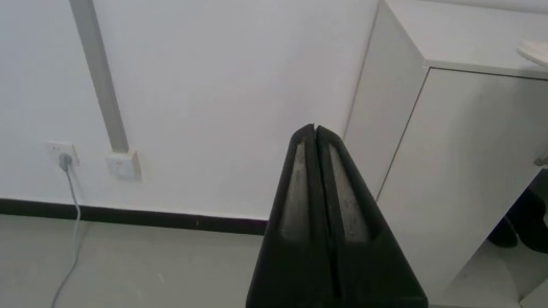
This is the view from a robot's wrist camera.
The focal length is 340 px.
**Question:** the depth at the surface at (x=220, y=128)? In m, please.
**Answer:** 0.763 m

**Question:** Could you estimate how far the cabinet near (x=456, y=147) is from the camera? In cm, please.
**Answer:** 43.7 cm

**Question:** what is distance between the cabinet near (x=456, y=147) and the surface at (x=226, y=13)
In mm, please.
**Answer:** 432 mm

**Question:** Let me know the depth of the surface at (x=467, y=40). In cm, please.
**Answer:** 41.2 cm

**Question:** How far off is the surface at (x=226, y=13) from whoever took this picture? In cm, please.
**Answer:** 60.0 cm

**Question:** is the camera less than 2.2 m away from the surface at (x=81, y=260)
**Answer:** yes

